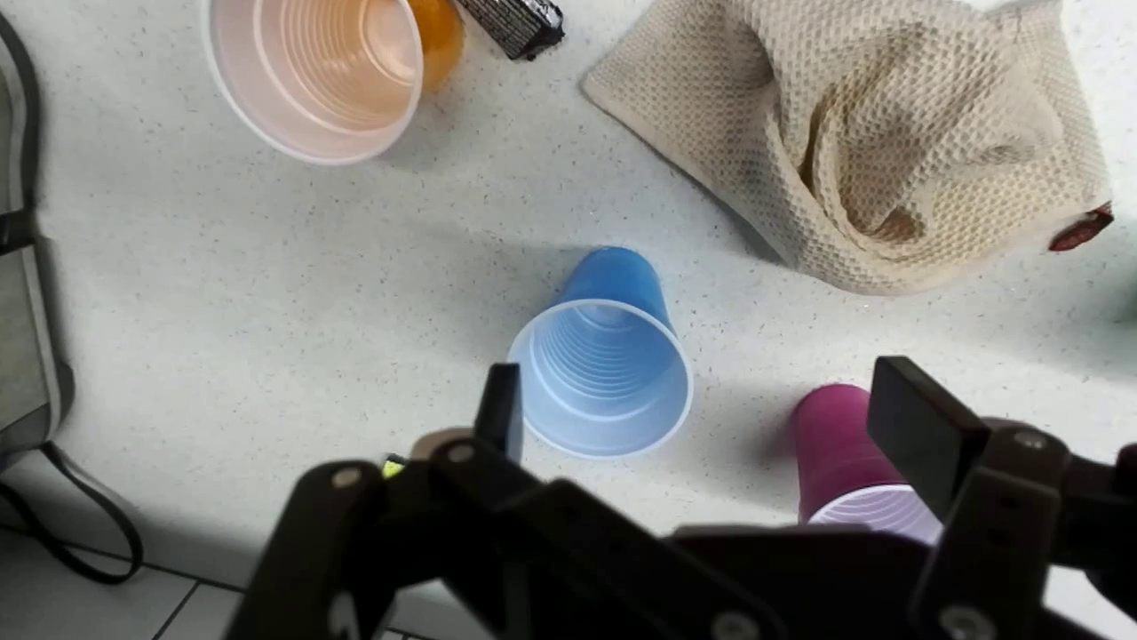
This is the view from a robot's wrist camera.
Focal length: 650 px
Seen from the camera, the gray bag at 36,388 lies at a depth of 47.5 centimetres.
